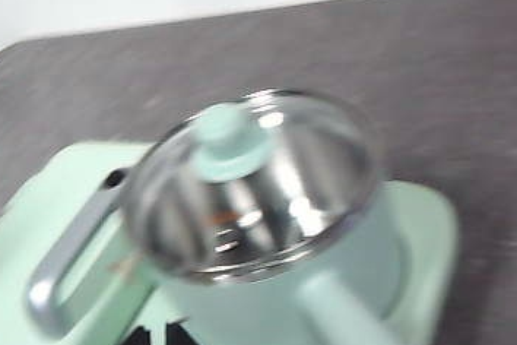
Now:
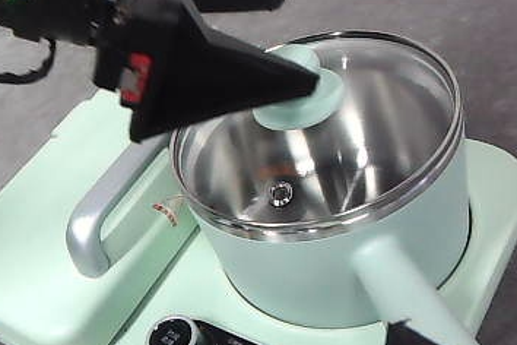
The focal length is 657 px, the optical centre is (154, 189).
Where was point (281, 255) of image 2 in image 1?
[233, 298]
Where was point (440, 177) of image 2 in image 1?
[370, 214]
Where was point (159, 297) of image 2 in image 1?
out of view
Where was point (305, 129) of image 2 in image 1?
[242, 180]
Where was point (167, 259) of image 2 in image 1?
[126, 318]
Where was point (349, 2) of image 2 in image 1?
[278, 68]
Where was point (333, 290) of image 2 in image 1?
[286, 328]
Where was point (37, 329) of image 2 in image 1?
out of view
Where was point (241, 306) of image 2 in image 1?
out of view
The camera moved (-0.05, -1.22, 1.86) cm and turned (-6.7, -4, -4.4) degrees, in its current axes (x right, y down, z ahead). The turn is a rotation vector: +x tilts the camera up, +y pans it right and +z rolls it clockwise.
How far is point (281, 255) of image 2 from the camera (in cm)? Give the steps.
Same point in image 1: (233, 298)
Lens distortion: small
Without the rotation = (233, 298) rotated by (6.7, 4, 4.4) degrees = (273, 228)
Shift in y = 228 − 255 = -27 px
Pixels from centre = 228 − 189 = 39 px
Depth = (focal length × move down − pixels from centre × move ahead) ÷ shift = (657 × (-1.22) − 39 × 1.86) ÷ (-27) = (-801.54 − 72.54) ÷ (-27) = -874.08 ÷ (-27) = 32.4 cm
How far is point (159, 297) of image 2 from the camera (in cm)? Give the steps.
Same point in image 1: out of view, so can't triangulate
Estimated depth ≈ 43.6 cm
